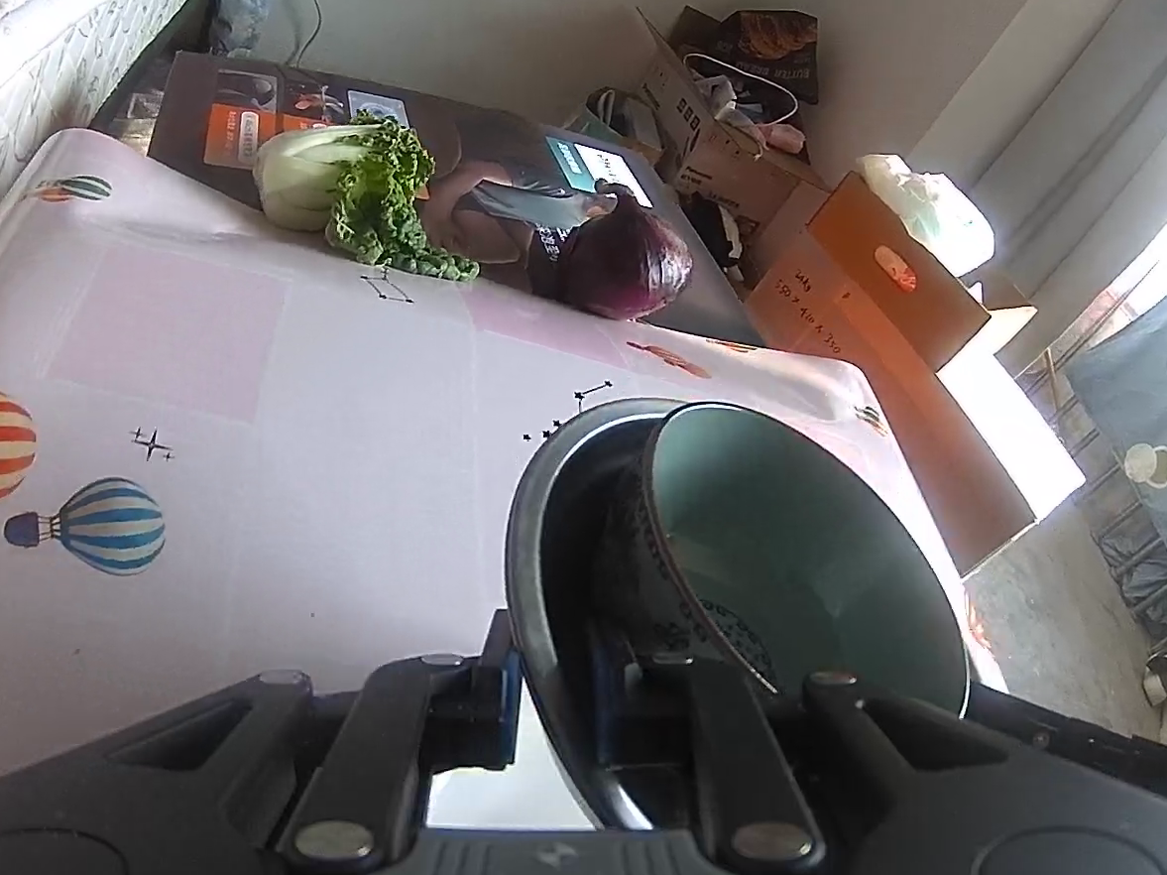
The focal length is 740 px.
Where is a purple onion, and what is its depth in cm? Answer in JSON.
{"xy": [622, 266], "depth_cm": 51.3}
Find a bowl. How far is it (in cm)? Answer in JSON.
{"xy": [748, 548], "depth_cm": 20.2}
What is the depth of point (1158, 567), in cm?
181.0
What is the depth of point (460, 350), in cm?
38.6
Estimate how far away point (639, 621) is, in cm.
13.9
